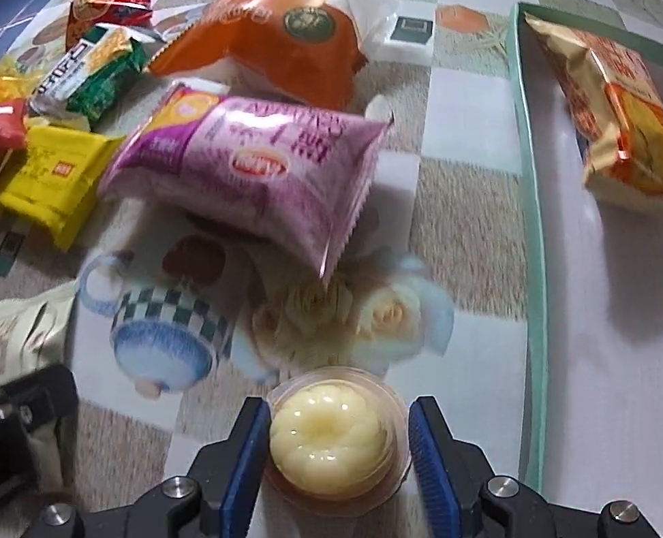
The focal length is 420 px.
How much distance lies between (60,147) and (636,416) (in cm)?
27.3

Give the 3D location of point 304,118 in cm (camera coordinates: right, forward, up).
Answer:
(-0.9, 13.6, 5.1)

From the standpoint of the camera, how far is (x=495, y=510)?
0.066m

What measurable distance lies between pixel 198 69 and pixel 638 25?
293 mm

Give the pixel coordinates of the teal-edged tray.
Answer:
[536,295]

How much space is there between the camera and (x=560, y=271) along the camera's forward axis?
0.445ft

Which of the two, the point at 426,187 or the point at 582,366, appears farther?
the point at 426,187

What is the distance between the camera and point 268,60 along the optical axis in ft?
0.499

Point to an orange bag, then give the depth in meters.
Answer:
(279,30), 0.146 meters

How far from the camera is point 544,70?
17.2 cm

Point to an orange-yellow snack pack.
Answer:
[627,125]

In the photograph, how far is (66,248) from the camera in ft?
0.514

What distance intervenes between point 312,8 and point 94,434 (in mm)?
189

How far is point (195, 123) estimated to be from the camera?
136 millimetres

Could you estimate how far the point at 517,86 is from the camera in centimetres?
14.8

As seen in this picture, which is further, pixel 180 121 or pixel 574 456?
pixel 180 121

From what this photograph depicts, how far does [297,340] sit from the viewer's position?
0.139m

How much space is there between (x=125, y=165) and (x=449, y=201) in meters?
0.124

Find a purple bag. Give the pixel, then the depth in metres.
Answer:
[253,166], 0.126 metres

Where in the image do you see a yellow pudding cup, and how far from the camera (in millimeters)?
[334,435], 92 millimeters

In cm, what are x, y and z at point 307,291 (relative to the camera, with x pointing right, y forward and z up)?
(-0.8, 14.6, -0.8)
